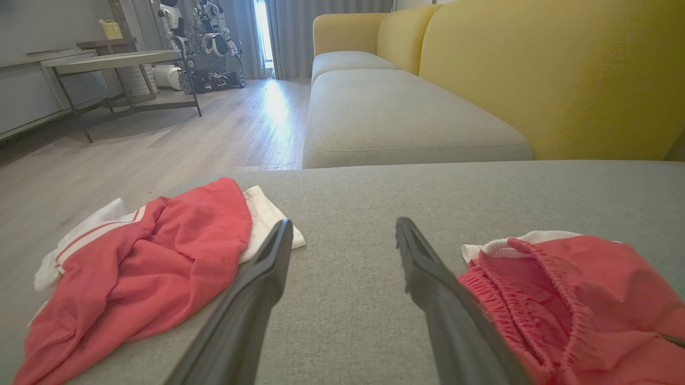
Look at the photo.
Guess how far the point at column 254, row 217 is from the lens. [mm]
311mm
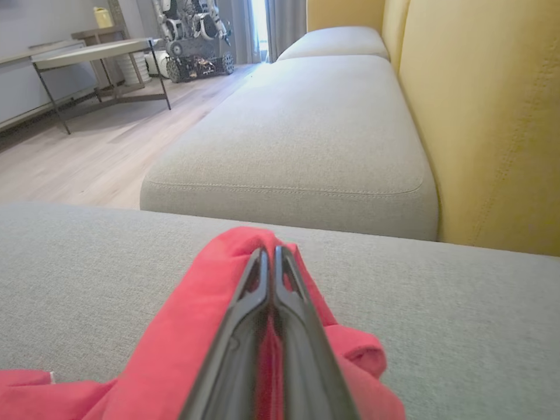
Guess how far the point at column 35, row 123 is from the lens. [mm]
2355mm
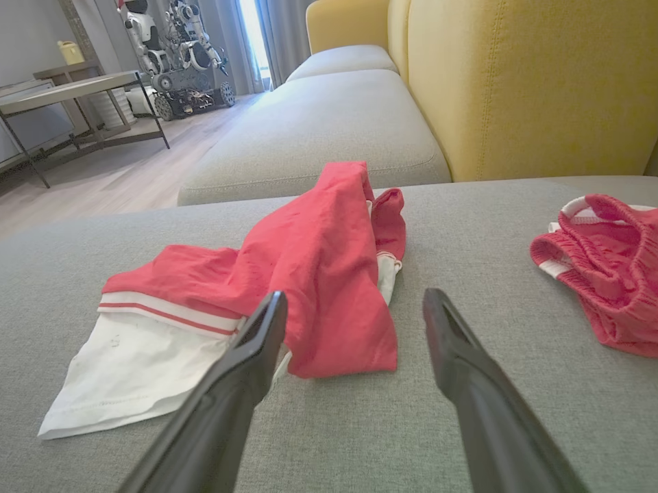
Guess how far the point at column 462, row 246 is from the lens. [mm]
316mm
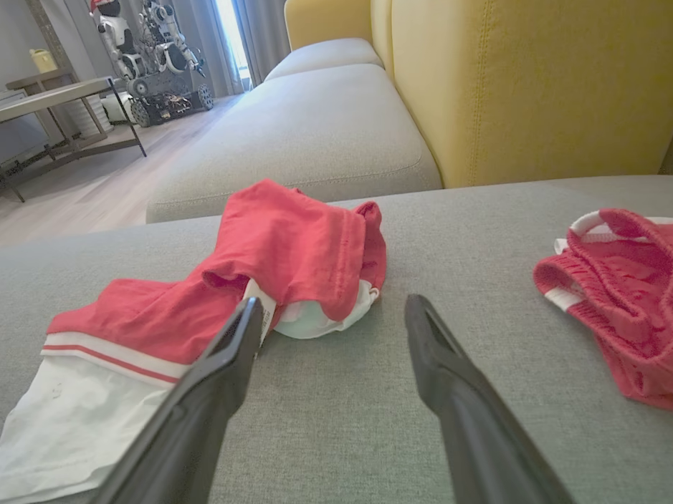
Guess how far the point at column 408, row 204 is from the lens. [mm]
410mm
